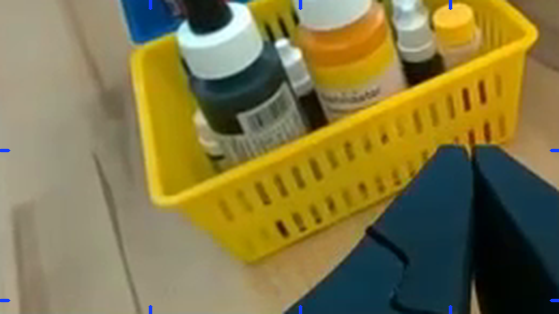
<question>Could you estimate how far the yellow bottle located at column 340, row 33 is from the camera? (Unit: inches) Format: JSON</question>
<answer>{"value_in": 9.6}</answer>
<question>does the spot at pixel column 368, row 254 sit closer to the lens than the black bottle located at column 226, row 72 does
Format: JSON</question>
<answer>{"value": true}</answer>
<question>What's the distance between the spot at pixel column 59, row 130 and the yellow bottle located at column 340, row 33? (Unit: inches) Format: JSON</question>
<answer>{"value_in": 8.8}</answer>
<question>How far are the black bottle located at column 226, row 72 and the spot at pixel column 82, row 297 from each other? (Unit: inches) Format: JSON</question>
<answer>{"value_in": 5.0}</answer>
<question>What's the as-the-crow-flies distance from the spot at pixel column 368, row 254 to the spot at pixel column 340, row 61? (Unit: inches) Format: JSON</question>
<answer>{"value_in": 7.3}</answer>
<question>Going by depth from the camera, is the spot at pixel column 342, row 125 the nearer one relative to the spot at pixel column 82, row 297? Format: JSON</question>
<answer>{"value": true}</answer>
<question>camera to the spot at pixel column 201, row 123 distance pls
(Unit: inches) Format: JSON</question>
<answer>{"value_in": 12.0}</answer>
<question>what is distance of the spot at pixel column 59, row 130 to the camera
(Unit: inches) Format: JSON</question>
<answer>{"value_in": 16.4}</answer>
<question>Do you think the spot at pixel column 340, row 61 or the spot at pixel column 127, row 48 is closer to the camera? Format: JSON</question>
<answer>{"value": "spot at pixel column 340, row 61"}</answer>
